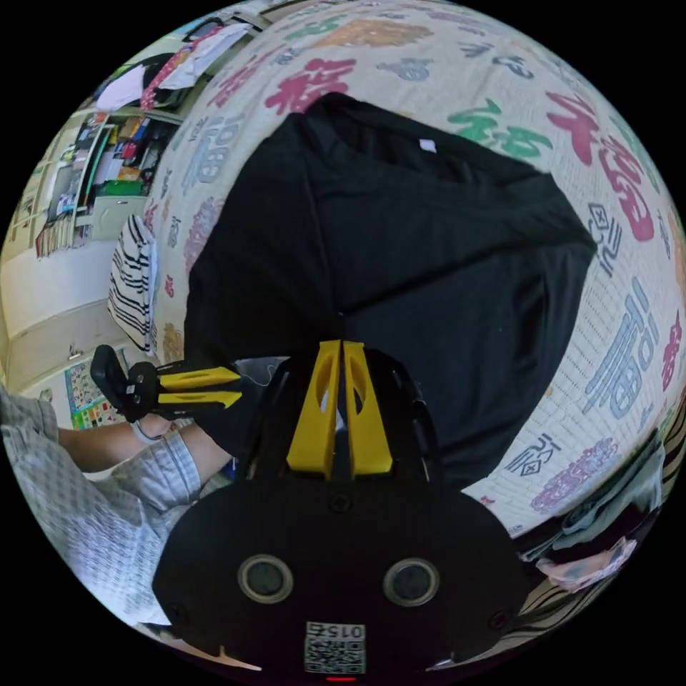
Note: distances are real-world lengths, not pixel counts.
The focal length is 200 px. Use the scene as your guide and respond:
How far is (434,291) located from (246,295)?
189mm

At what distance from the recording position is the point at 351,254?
148mm

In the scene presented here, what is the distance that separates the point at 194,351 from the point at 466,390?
368 millimetres

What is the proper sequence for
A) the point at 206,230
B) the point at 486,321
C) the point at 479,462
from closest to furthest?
the point at 486,321
the point at 479,462
the point at 206,230

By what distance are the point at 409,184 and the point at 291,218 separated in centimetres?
10.7

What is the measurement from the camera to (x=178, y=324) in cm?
31.1

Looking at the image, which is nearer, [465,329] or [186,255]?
[465,329]

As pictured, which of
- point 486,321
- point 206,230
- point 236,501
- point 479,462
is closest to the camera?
point 236,501

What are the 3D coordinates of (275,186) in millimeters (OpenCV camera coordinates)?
(-66, -162, 155)

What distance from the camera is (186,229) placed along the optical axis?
9.01 inches

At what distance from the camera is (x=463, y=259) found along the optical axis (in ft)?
0.379

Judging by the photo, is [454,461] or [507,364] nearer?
[507,364]

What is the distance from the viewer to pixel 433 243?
4.76 inches

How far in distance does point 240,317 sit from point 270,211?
12.2 centimetres

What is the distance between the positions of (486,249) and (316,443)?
0.153 m

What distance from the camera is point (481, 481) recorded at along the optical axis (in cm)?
15.5

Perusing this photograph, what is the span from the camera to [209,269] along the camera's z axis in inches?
8.64

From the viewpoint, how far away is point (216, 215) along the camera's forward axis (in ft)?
0.646

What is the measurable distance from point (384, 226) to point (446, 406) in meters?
0.150

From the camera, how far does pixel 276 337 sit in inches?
8.07

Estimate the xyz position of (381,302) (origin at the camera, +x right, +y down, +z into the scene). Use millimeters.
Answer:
(30, -35, 149)

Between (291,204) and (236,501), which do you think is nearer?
(236,501)

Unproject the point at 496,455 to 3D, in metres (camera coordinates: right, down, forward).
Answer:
(0.149, 0.103, 0.142)
